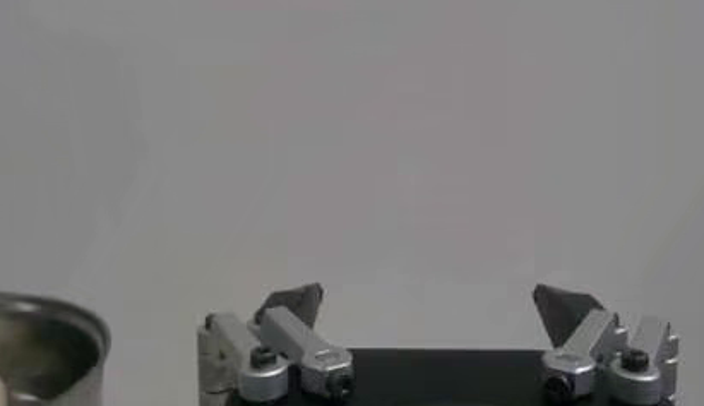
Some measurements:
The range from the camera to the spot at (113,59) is 25 inches.
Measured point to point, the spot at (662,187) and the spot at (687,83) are 4 inches apart.
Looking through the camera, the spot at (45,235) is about 27 inches away.
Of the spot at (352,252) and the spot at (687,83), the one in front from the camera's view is the spot at (687,83).
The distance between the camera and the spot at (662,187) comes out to 18 inches.
